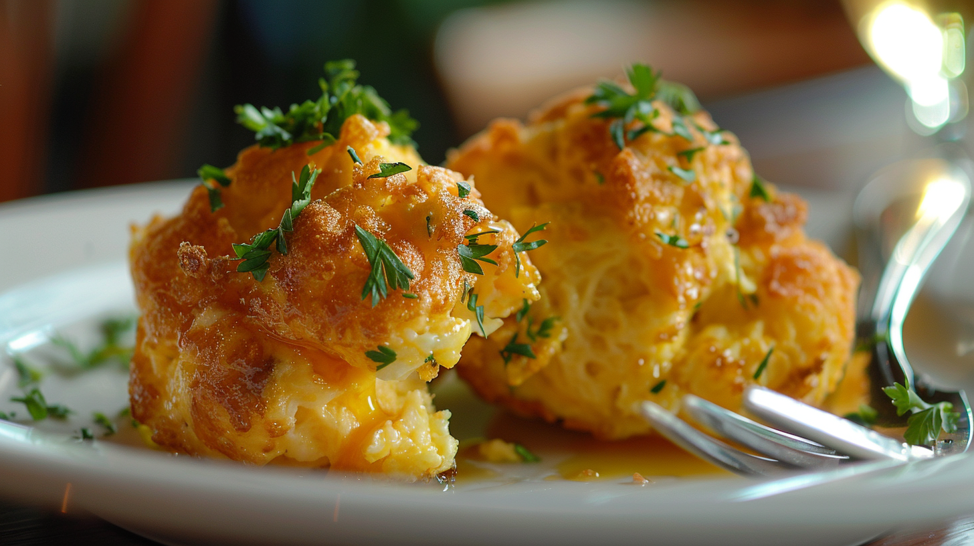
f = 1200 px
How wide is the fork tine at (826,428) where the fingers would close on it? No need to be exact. 4mm
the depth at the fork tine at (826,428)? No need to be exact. 179mm
